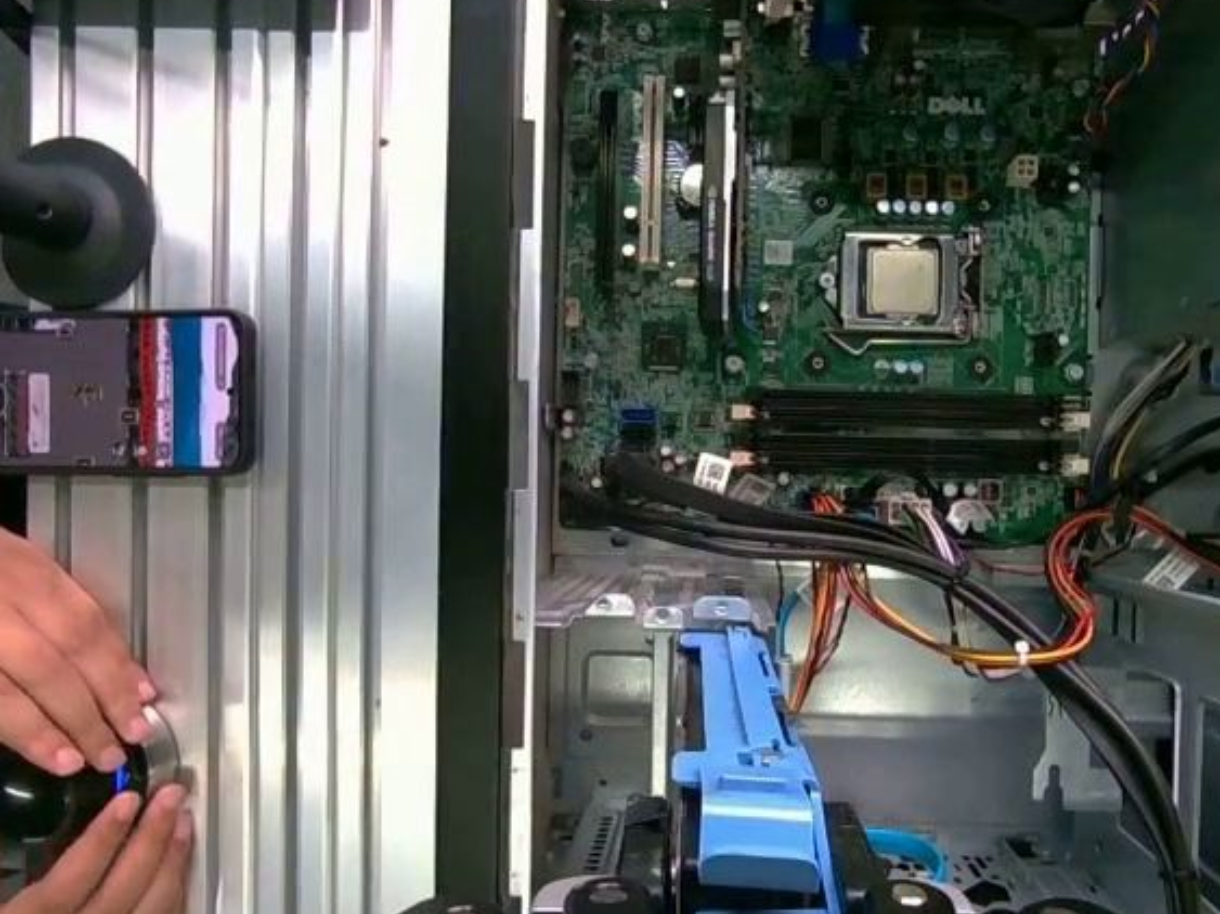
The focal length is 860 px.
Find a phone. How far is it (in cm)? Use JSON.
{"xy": [109, 390], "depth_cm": 41.1}
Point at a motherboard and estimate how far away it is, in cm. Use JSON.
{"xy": [826, 291], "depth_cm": 39.5}
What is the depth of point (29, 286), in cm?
41.7
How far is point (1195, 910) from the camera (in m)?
0.274
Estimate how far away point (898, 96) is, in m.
0.393
